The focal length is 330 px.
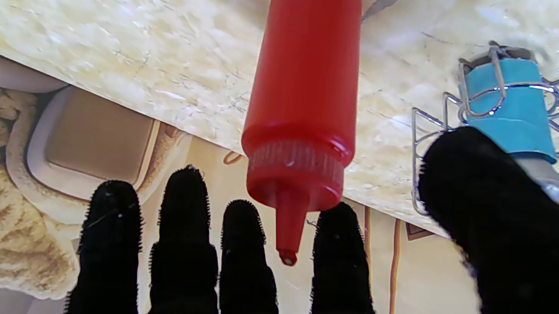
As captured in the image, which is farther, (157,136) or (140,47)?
(157,136)

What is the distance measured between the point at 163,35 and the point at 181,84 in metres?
0.060

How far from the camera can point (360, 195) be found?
1.617 feet

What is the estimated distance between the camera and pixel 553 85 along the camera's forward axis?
235mm

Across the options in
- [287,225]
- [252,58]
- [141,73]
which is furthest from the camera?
[141,73]

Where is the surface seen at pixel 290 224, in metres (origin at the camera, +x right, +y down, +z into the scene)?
(0.004, 0.025, 0.118)

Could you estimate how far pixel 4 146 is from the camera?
0.865 ft

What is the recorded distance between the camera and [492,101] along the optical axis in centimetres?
20.0

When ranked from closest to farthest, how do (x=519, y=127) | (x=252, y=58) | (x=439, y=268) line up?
(x=519, y=127)
(x=252, y=58)
(x=439, y=268)

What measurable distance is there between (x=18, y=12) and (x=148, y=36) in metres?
0.105

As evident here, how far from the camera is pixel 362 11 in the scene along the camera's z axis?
8.12 inches

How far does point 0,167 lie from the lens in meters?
0.254

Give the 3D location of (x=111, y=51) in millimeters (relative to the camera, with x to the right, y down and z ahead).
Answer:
(-144, -90, 277)

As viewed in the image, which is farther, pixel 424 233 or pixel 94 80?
pixel 424 233

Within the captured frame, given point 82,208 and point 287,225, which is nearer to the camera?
point 287,225

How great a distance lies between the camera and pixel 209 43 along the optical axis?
0.827 feet

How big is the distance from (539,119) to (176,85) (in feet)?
0.906

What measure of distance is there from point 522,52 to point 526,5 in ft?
0.123

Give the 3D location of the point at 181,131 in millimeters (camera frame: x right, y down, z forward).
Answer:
(-117, -31, 388)

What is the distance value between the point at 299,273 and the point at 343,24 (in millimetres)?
342

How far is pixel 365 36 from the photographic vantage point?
0.224 metres

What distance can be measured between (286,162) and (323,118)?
0.021 metres

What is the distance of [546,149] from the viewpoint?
18.4 cm
